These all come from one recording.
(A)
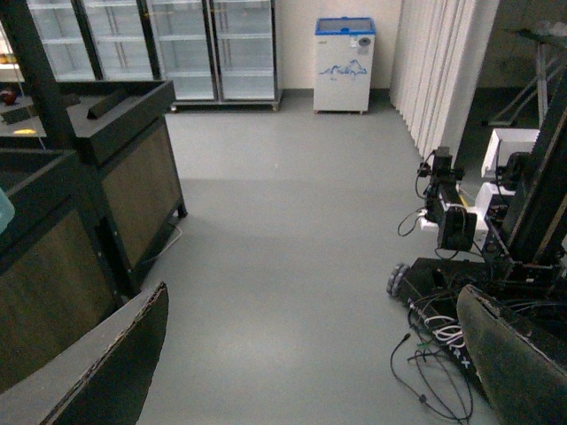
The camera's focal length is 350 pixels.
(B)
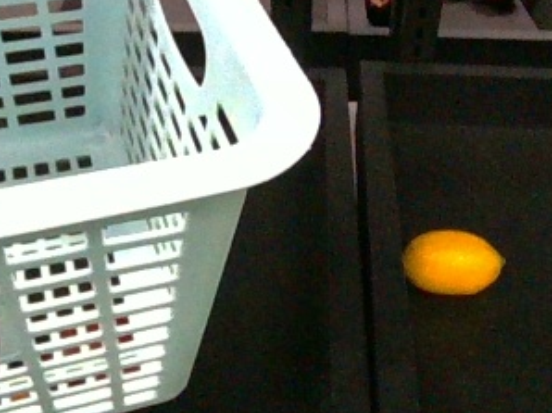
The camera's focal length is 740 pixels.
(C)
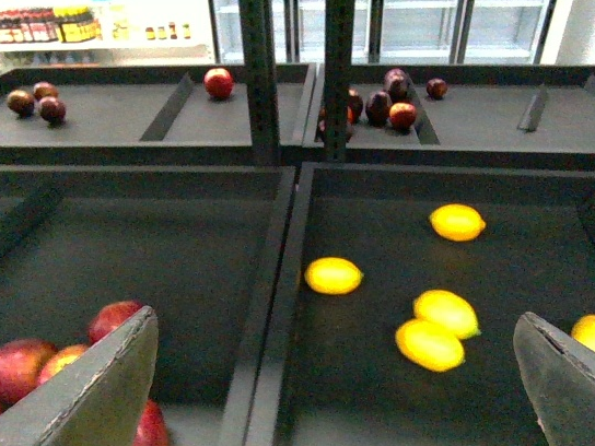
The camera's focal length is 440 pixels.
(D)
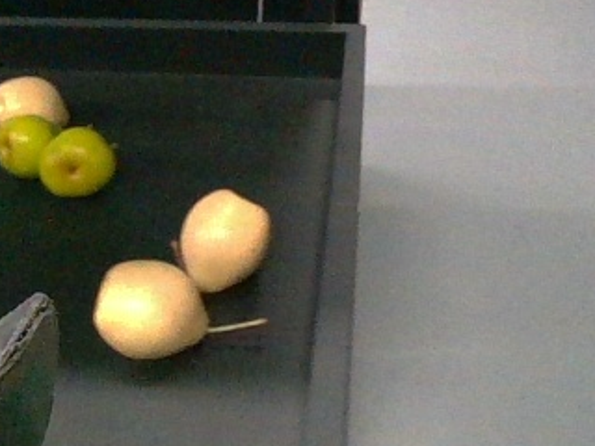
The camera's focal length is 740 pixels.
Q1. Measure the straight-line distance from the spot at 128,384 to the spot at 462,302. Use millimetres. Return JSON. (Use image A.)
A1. {"estimate_mm": 90}

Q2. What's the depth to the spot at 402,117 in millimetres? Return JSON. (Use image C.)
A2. {"estimate_mm": 1162}

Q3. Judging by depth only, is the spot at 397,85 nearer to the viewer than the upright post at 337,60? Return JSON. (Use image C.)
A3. {"estimate": false}

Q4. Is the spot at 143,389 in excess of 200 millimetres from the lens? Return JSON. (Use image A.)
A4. {"estimate": false}

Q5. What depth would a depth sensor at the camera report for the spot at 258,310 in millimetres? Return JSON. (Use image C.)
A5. {"estimate_mm": 549}

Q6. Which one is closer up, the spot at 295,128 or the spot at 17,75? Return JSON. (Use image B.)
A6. {"estimate": "spot at 295,128"}

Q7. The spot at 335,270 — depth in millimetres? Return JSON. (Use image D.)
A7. {"estimate_mm": 611}

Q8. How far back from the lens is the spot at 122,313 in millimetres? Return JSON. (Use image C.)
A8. {"estimate_mm": 590}

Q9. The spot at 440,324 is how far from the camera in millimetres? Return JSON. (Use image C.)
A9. {"estimate_mm": 577}

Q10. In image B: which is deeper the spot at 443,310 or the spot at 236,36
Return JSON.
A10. {"estimate": "spot at 443,310"}

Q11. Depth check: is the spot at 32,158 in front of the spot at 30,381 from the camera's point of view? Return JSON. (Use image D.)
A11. {"estimate": false}

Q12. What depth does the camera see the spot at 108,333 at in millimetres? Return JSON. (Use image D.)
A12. {"estimate_mm": 609}

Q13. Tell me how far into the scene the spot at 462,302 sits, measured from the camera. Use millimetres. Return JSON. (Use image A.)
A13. {"estimate_mm": 100}

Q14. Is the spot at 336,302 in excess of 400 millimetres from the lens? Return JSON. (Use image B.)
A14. {"estimate": true}

